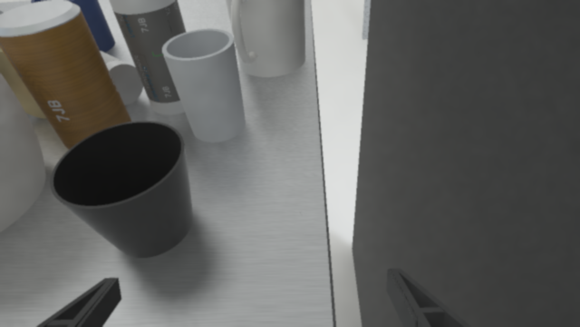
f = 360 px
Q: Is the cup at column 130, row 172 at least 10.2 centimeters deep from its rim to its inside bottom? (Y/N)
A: N
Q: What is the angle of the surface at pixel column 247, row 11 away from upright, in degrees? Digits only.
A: 2
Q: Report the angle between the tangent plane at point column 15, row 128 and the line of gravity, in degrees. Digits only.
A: 4
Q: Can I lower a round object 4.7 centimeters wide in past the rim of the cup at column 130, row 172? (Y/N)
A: Y
